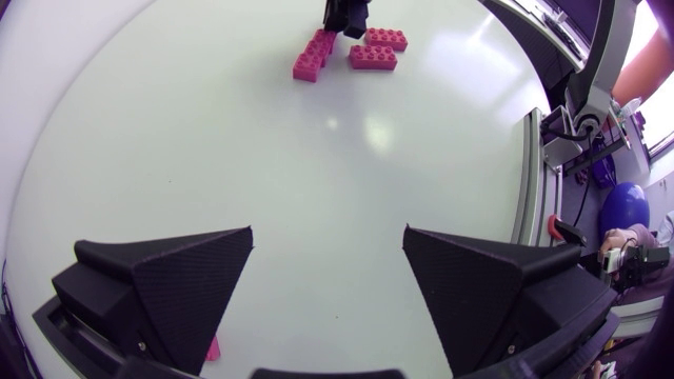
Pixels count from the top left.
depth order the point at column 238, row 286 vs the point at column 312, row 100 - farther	the point at column 312, row 100
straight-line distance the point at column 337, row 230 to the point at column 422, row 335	15.8 cm
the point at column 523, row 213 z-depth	24.4 cm
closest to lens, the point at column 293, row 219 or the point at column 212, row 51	the point at column 293, row 219
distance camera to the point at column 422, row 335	20.2 cm
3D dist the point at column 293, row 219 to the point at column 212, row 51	28.6 cm
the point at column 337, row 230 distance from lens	23.7 cm
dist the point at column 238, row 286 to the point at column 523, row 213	36.8 cm
